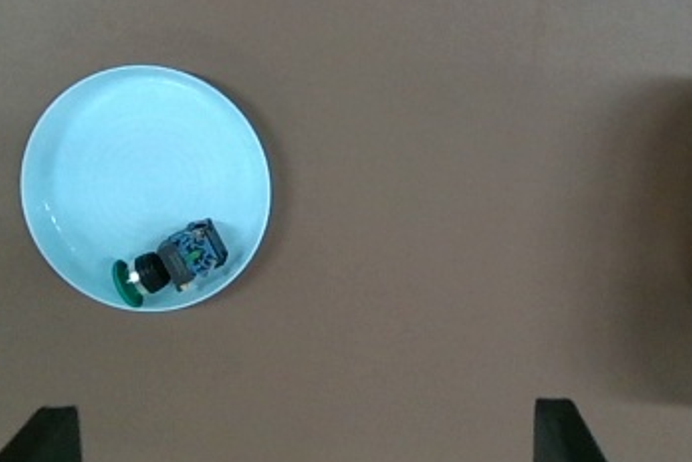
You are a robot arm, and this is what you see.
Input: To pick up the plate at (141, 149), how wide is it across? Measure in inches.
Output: 7.3
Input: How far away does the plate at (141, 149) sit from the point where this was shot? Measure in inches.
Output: 22.7
